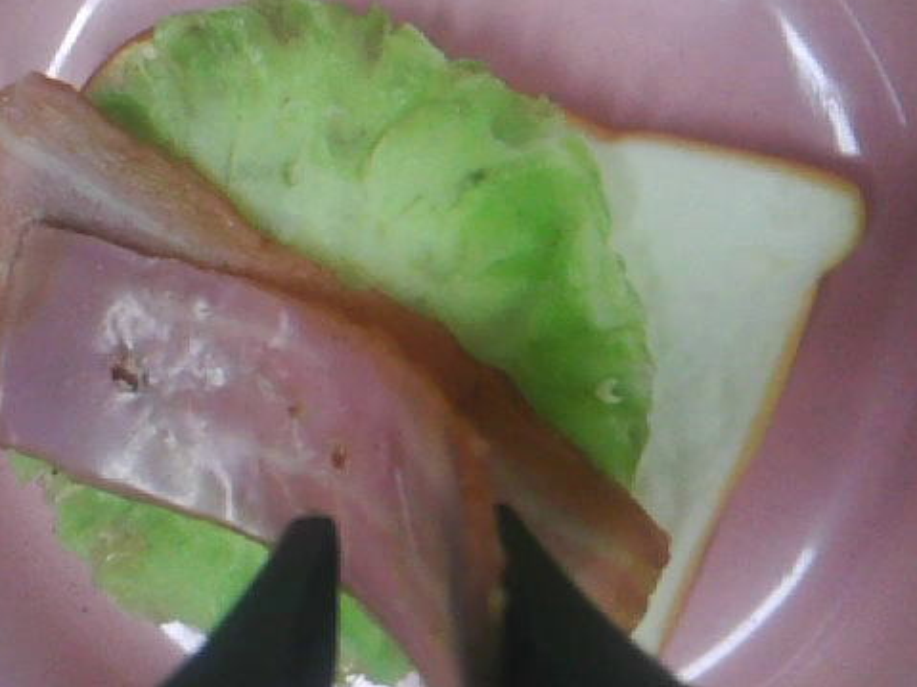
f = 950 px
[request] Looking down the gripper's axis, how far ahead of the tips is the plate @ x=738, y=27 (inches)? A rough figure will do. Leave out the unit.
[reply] 2
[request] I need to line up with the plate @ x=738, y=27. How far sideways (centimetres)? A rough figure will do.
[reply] right 6
